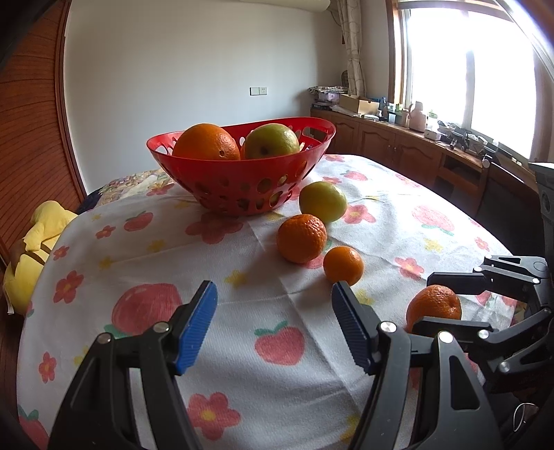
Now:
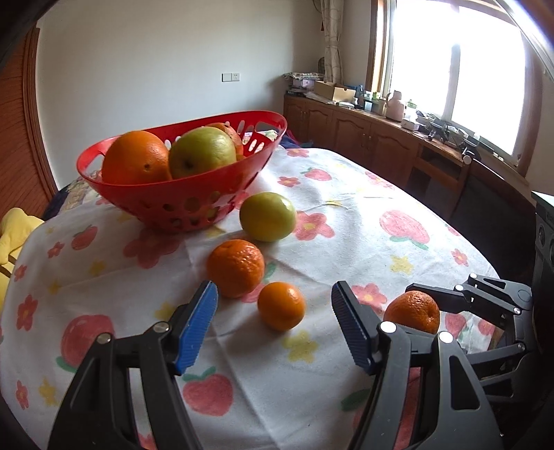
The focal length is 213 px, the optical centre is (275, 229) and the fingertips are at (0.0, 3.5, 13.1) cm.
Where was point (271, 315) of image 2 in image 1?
[336, 273]
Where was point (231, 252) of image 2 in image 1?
[303, 220]
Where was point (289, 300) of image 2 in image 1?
[351, 259]
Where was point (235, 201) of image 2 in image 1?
[293, 190]
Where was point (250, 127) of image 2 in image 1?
[297, 132]
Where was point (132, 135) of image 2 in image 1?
[204, 126]
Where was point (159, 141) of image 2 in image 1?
[228, 135]
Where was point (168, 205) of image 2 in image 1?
[242, 184]
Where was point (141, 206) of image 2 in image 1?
[218, 183]
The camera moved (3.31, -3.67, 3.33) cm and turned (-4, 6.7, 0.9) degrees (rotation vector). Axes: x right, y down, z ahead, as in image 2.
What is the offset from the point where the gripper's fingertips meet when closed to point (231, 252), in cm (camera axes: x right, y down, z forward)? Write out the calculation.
Same point in image 1: (303, 220)
Lens distortion: small
Corrected for the turn = (303, 220) rotated by (4, -6.7, -0.9) degrees = (278, 205)
Parallax in x = 278 − 231 = 47 px
Pixels from centre = 278 − 275 = 3 px
Depth = (focal length × move right − pixels from centre × move ahead) ÷ parallax = (213 × 3.31 − 3 × 3.33) ÷ 47 = (705.03 − 9.99) ÷ 47 = 695.04 ÷ 47 = 14.8 cm
Right of the camera = (x − centre x) × depth ÷ focal length = (231 − 275) × 14.8 ÷ 213 = -3.1 cm
Down from the camera = (y − centre y) × depth ÷ focal length = (252 − 229) × 14.8 ÷ 213 = 1.6 cm
Offset = (right, down, depth) − fingertips = (-3.1, 1.6, 14.8) − (0.0, 3.5, 13.1) = (-3.1, -1.9, 1.7) cm
If I closed now, would that point be between the fingertips? no
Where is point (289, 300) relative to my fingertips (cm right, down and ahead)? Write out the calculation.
Same point in image 1: (351, 259)
Lens distortion: small
Corrected for the turn = (351, 259) rotated by (4, -6.7, -0.9) degrees = (324, 242)
Parallax in y = 242 − 300 = -58 px
Pixels from centre = 242 − 229 = 13 px
Depth = (focal length × move down − pixels from centre × move ahead) ÷ parallax = (213 × (-3.67) − 13 × 3.33) ÷ (-58) = (-781.71 − 43.29) ÷ (-58) = -825 ÷ (-58) = 14.2 cm
Right of the camera ≈ 0.9 cm
Down from the camera ≈ 4.9 cm
Offset = (right, down, depth) − fingertips = (0.9, 4.9, 14.2) − (0.0, 3.5, 13.1) = (0.9, 1.4, 1.1) cm
If I closed now, would that point be between the fingertips? maybe
